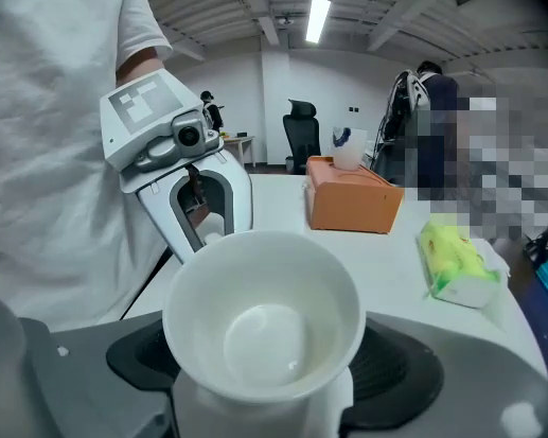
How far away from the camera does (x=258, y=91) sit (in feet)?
10.553

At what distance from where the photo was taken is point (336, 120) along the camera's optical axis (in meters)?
3.260

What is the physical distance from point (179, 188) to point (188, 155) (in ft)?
0.101

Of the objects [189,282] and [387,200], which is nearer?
[189,282]

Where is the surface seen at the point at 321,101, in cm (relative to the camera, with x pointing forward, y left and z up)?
(312.8, -107.4, 259.8)

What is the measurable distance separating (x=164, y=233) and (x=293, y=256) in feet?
0.327

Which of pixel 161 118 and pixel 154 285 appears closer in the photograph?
pixel 161 118

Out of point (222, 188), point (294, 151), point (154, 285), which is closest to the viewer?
point (222, 188)

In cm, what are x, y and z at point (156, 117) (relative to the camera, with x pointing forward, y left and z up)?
(10.2, 9.4, 8.6)

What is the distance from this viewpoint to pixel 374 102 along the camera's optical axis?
289.5 centimetres

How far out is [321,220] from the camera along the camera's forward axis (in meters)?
0.268

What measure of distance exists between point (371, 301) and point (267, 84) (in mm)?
4278

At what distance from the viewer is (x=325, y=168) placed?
0.375m

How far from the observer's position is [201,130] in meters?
0.119

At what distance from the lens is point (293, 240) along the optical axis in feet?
0.302

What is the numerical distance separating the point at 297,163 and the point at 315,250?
57.52 inches

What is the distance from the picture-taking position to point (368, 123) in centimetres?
313.6

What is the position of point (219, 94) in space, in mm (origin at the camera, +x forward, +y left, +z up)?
(3316, 1249, 3059)

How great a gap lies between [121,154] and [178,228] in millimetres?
79

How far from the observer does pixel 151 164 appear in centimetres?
11.2

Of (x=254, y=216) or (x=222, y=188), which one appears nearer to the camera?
(x=222, y=188)

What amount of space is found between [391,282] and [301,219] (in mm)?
187

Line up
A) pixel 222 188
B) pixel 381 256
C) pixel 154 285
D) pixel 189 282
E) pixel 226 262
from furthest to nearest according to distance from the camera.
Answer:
pixel 381 256 > pixel 154 285 > pixel 222 188 > pixel 226 262 > pixel 189 282
